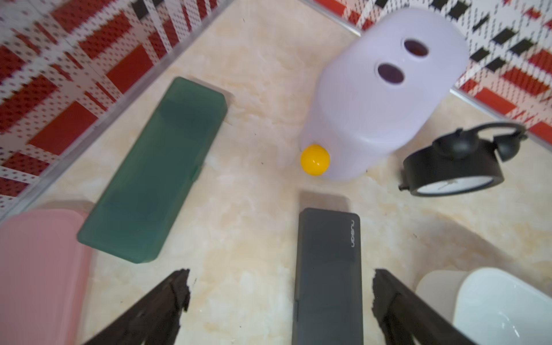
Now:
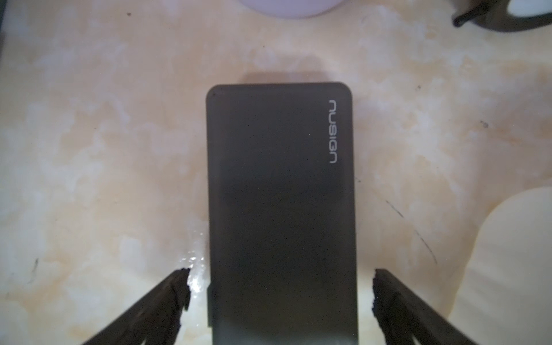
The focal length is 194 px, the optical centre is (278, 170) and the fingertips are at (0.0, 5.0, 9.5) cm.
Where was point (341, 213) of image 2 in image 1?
[356, 270]
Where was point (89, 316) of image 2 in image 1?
[217, 317]
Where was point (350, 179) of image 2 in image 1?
[359, 255]
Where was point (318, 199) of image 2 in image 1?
[346, 262]
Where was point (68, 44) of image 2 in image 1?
[233, 171]
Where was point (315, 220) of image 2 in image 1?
[345, 271]
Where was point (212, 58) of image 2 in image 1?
[296, 188]
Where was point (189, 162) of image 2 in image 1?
[281, 236]
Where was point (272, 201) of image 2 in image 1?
[326, 260]
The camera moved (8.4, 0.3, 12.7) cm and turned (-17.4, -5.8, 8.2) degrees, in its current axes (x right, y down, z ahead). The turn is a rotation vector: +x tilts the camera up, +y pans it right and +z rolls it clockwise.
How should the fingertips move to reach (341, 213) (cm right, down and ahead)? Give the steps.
In image 1: (356, 270)
Lens distortion: small
With the camera's turn undone = (356, 270) rotated by (17.4, 5.8, -8.2) degrees = (380, 194)
Parallax in x = 380 - 341 = 39 px
Pixels from centre = 380 - 278 = 102 px
Depth = (focal length * move right - pixels from centre * move ahead) / parallax = (194 * 8.4 - 102 * 12.7) / 39 = (1629.6 - 1295.4) / 39 = 334.2 / 39 = 8.6 cm
Right of the camera = (x - centre x) * depth / focal length = (341 - 278) * 8.6 / 194 = 2.8 cm
Down from the camera = (y - centre y) * depth / focal length = (213 - 170) * 8.6 / 194 = 1.9 cm
From the fingertips = (right, down, depth) - fingertips = (2.8, 1.9, 8.6) - (0.0, 5.0, 9.5) = (2.8, -3.1, -0.9) cm
Between the fingers? no
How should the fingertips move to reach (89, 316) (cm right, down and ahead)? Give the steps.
In image 1: (217, 317)
Lens distortion: small
With the camera's turn undone = (217, 317) rotated by (17.4, 5.8, -8.2) degrees = (260, 242)
Parallax in x = 260 - 89 = 171 px
Pixels from centre = 260 - 278 = -18 px
Depth = (focal length * move right - pixels from centre * move ahead) / parallax = (194 * 8.4 - (-18) * 12.7) / 171 = (1629.6 - (-228.6)) / 171 = 1858.2 / 171 = 10.9 cm
Right of the camera ≈ -10.7 cm
Down from the camera ≈ 7.7 cm
From the fingertips = (right, down, depth) - fingertips = (-10.7, 7.7, 10.9) - (0.0, 5.0, 9.5) = (-10.7, 2.7, 1.4) cm
Between the fingers? no
